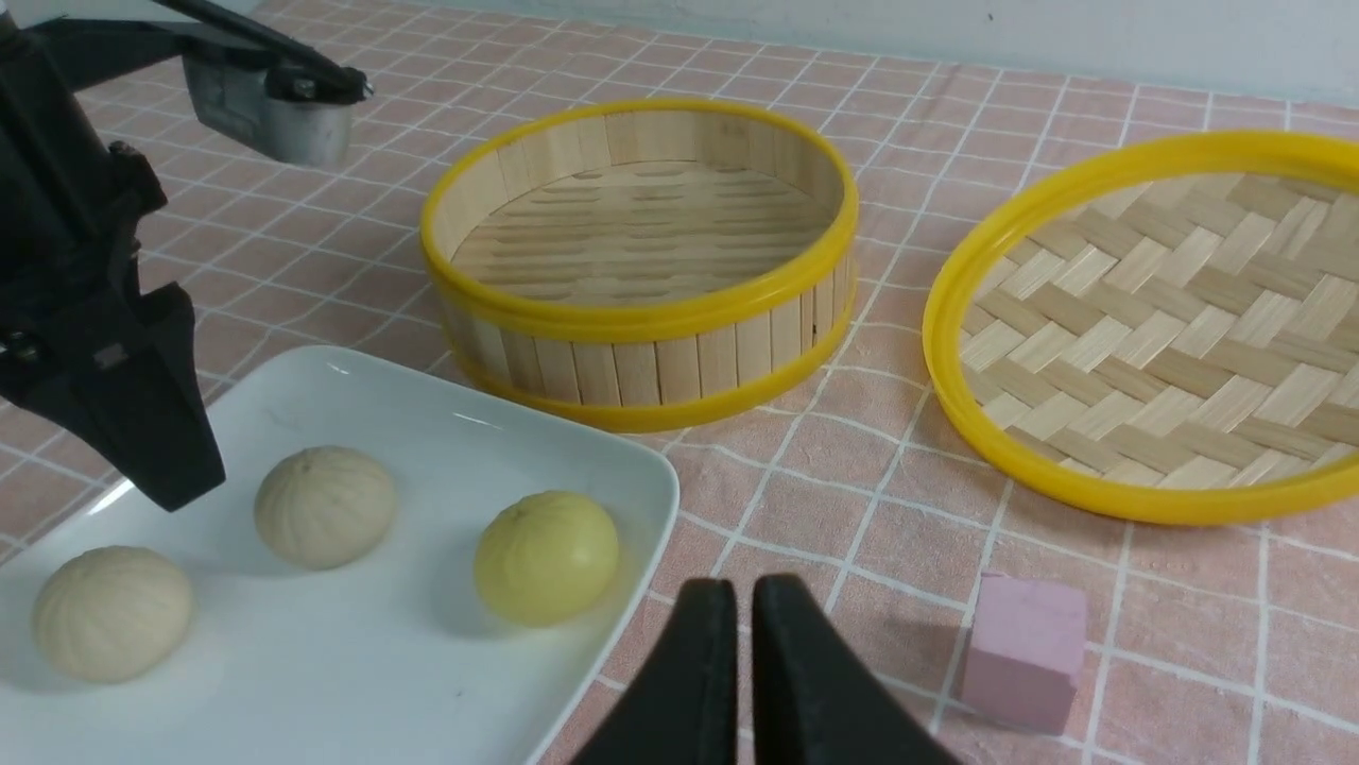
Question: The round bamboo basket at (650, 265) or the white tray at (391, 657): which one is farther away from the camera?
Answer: The round bamboo basket.

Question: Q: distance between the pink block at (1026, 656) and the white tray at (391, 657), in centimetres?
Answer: ~22.5 cm.

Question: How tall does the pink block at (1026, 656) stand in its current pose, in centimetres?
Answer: ~3.5 cm.

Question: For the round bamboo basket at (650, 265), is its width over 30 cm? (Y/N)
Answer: N.

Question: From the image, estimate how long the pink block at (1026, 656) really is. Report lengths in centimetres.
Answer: ~4.8 cm.

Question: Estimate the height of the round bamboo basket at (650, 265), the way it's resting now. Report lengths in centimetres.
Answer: ~6.6 cm.

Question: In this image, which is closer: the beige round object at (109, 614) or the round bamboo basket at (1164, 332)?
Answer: The beige round object.

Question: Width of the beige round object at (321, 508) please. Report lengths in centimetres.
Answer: ~5.0 cm.

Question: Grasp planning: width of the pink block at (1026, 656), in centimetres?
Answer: ~3.4 cm.

